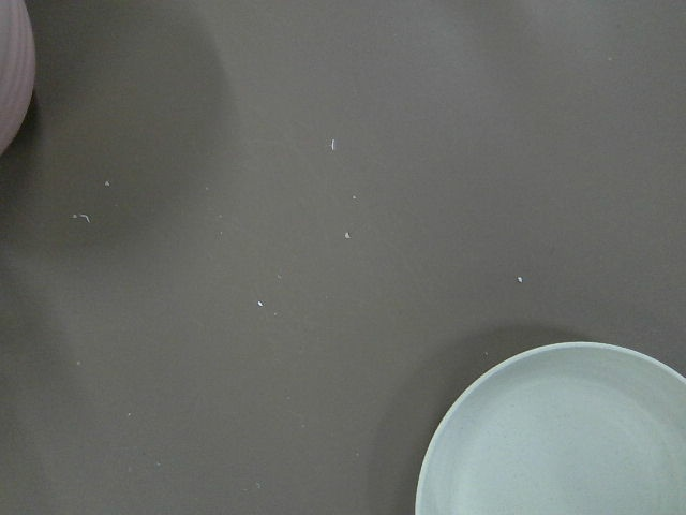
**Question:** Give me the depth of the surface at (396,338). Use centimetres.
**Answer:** Looks like 32.8 cm.

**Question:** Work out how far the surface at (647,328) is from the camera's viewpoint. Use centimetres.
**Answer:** 33.1 cm, roughly.

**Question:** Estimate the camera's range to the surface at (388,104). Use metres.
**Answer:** Its depth is about 0.336 m.

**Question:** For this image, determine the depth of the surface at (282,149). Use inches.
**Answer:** 13.1 in or so.

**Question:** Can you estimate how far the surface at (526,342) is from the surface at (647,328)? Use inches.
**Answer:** I'd say 3.2 in.

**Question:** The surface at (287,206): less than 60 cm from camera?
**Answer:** Yep.

